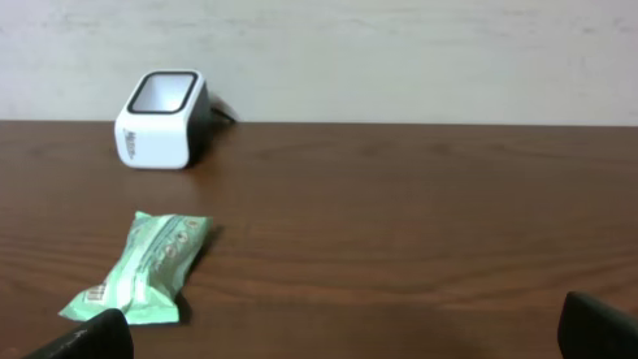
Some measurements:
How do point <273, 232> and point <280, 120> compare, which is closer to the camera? Point <273, 232>.
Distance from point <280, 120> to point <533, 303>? I get 410mm.
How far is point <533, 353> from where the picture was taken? It's 261mm away.
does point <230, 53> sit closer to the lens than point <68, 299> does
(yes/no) no
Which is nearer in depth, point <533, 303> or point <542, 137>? The nearer one is point <533, 303>.
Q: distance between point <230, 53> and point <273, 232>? Around 289mm.
